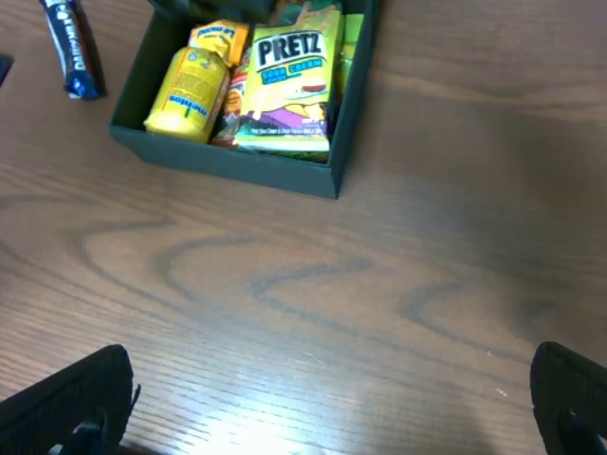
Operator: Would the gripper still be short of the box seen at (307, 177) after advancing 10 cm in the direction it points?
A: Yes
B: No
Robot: A
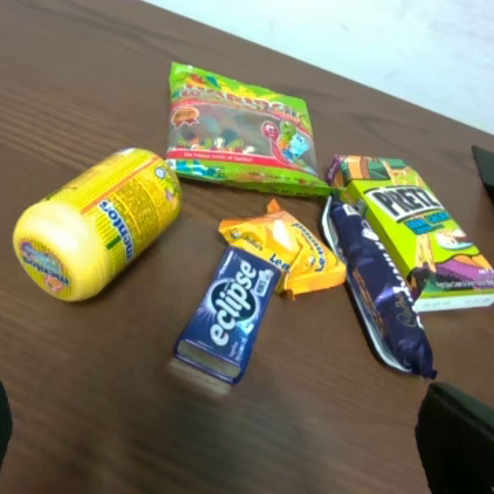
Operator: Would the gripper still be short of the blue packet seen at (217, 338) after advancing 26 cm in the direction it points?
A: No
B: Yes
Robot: A
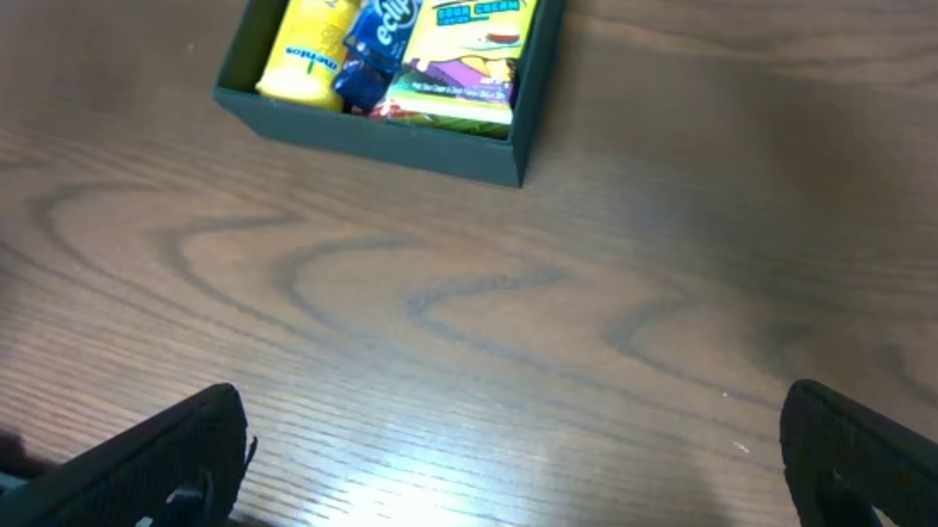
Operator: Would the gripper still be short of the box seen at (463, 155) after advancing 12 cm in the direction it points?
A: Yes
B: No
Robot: A
